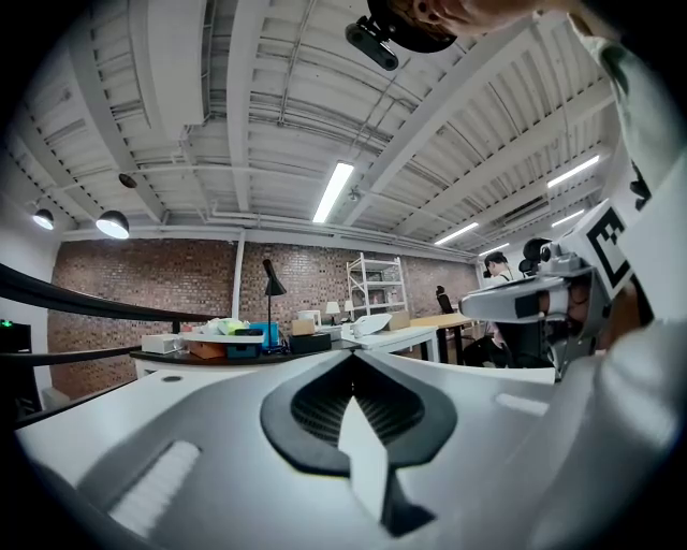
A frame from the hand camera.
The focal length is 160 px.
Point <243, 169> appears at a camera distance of 1.60 meters.
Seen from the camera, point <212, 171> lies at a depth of 1.71 meters.
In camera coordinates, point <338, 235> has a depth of 3.51 meters.
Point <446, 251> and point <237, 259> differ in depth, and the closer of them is point <237, 259>.
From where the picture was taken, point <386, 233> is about 3.74 meters away.
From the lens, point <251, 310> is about 2.54 meters away.
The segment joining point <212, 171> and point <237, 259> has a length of 1.50 meters.
